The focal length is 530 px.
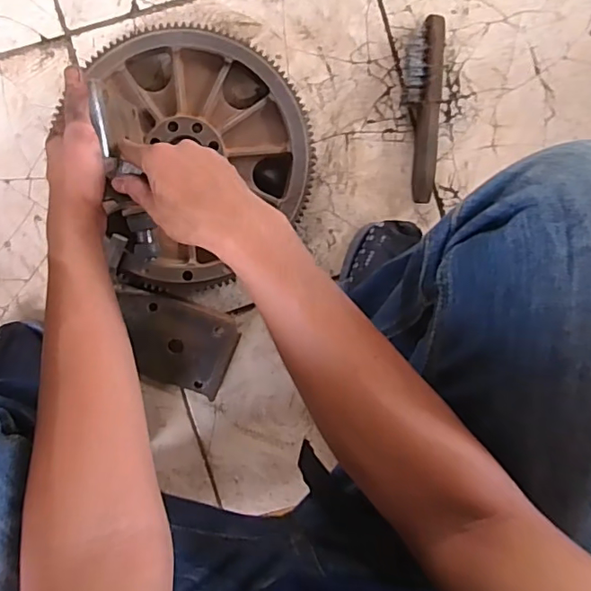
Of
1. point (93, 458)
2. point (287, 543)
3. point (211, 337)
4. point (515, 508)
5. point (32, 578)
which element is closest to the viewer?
point (32, 578)

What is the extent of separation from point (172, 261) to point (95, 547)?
40.1 centimetres

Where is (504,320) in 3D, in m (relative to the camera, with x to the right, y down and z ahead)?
(0.111, 0.012, 0.327)

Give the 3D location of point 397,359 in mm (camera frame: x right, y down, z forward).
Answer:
(57, 38, 351)

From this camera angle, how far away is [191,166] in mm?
354

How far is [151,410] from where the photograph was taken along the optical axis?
0.679 m

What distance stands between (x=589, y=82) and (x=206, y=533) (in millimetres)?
759

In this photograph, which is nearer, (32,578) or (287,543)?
(32,578)

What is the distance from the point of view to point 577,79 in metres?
0.777

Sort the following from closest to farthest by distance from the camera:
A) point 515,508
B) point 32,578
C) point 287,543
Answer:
1. point 32,578
2. point 515,508
3. point 287,543

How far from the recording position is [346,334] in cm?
33.9

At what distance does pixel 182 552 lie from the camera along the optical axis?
371mm

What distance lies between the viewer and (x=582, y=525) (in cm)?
35.2

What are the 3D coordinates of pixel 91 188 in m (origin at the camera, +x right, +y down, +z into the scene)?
(-0.165, -0.085, 0.390)

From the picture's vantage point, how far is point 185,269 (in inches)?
24.73

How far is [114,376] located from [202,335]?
0.346m

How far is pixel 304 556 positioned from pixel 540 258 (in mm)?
273

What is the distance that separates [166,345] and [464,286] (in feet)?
1.385

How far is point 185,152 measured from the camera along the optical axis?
36.4 cm

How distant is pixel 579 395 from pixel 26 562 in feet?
0.970

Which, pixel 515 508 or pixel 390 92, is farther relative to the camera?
pixel 390 92

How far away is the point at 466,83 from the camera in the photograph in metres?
0.737
